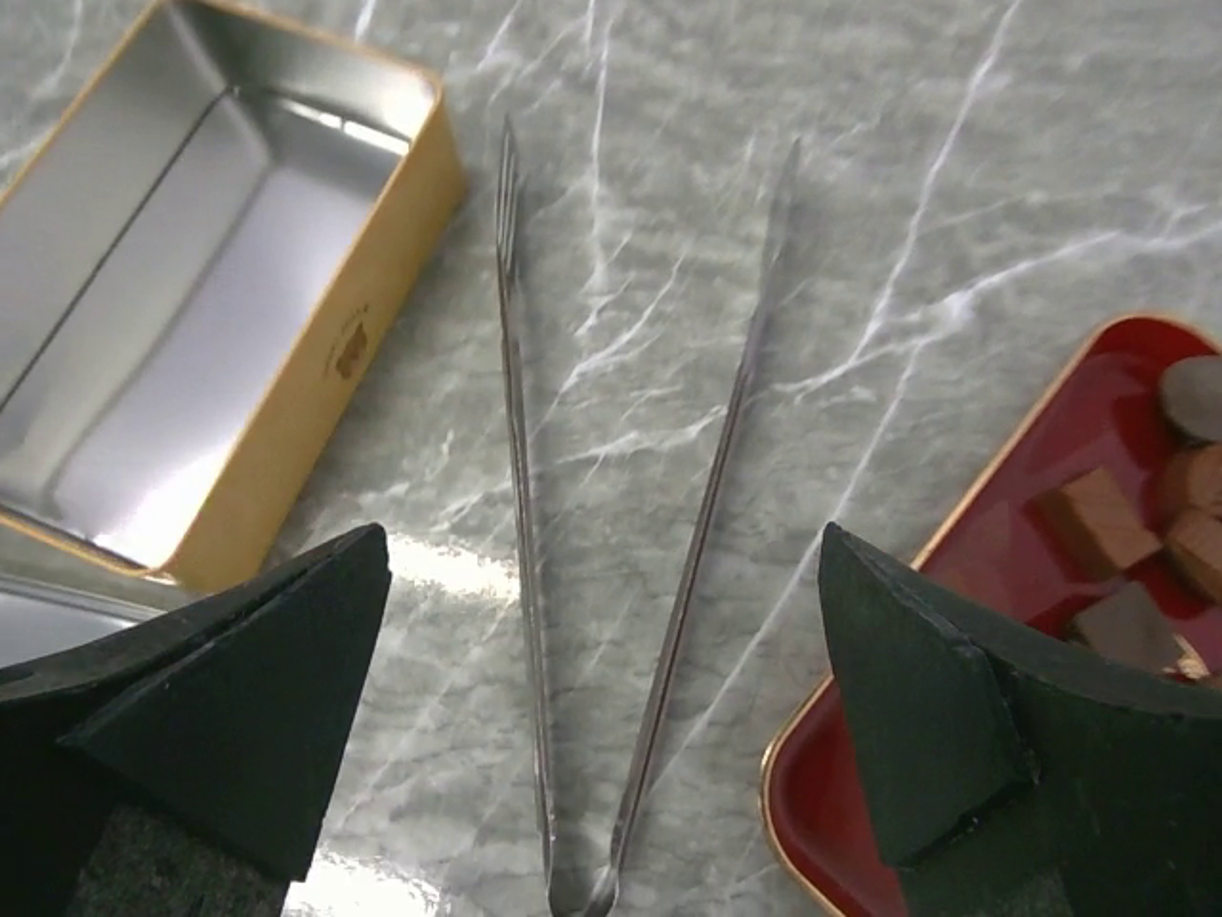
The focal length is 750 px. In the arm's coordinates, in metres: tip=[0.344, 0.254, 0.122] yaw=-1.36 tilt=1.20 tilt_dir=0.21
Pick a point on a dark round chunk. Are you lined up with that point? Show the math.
Dark round chunk: pixel (1190, 386)
Where the gripper would land if lowered vertically: (611, 614)
Offset right in the picture ≈ 0.200 m
Offset up in the picture ≈ 0.077 m
Picture right, in the arm's axes = (cos(yaw), sin(yaw)) = (cos(-1.36), sin(-1.36)) = (0.209, -0.978)
Picture up, in the arm's axes = (-sin(yaw), cos(yaw)) = (0.978, 0.209)
Move = offset right × picture right + offset up × picture up = 0.200 × (0.209, -0.978) + 0.077 × (0.978, 0.209) = (0.117, -0.180) m
Goal = tip + move = (0.344, 0.254) + (0.117, -0.180) = (0.461, 0.074) m
Length of the move = √(0.117² + (-0.180)²) = 0.215 m
Lined up (within 0.02 m)? 0.215 ≥ 0.02, so no
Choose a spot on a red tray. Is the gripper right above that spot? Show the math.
Red tray: pixel (1096, 419)
Where the gripper would land if lowered vertically: (611, 614)
Offset right in the picture ≈ 0.180 m
Offset up in the picture ≈ 0.073 m
Picture right, in the arm's axes = (cos(yaw), sin(yaw)) = (cos(-1.36), sin(-1.36)) = (0.209, -0.978)
Picture up, in the arm's axes = (-sin(yaw), cos(yaw)) = (0.978, 0.209)
Move = offset right × picture right + offset up × picture up = 0.180 × (0.209, -0.978) + 0.073 × (0.978, 0.209) = (0.109, -0.161) m
Goal = tip + move = (0.344, 0.254) + (0.109, -0.161) = (0.453, 0.093) m
Length of the move = √(0.109² + (-0.161)²) = 0.194 m
Lined up (within 0.02 m)? 0.194 ≥ 0.02, so no
